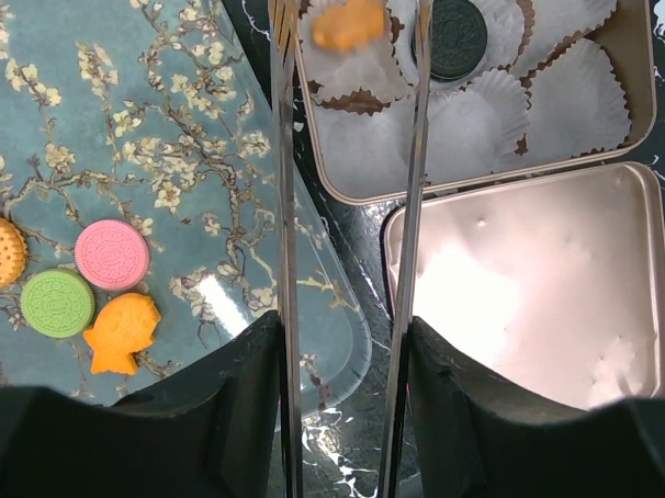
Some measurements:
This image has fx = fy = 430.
**Is the flowered tray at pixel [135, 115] rightward of where the gripper currently is?**
no

**Is the green disc at pixel [57, 302] rightward of where the gripper currently is?**
no

**Is the pink disc at pixel [111, 247] rightward of where the gripper currently is?**
no

**Tell me whether the jaws would still fall short of the flowered tray once pushed 3 inches along their axis.**
yes

**How far forward is the green disc at pixel [57, 302], measured from the fingertips along where the gripper points?**
2.9 inches

